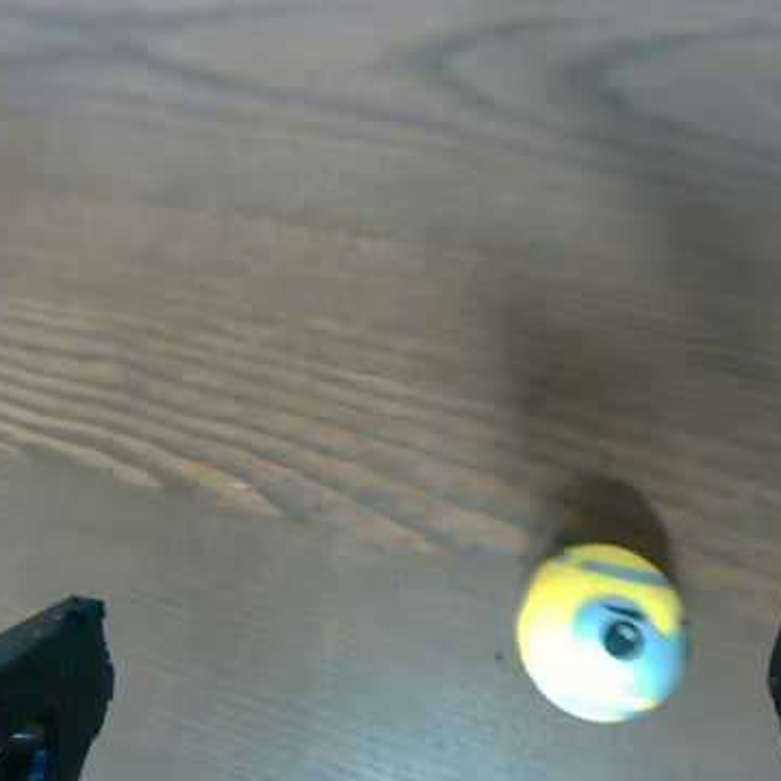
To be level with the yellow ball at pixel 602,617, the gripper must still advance 9.8 cm.
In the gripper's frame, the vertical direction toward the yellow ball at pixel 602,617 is down.
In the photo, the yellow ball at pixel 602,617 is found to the right of the gripper.
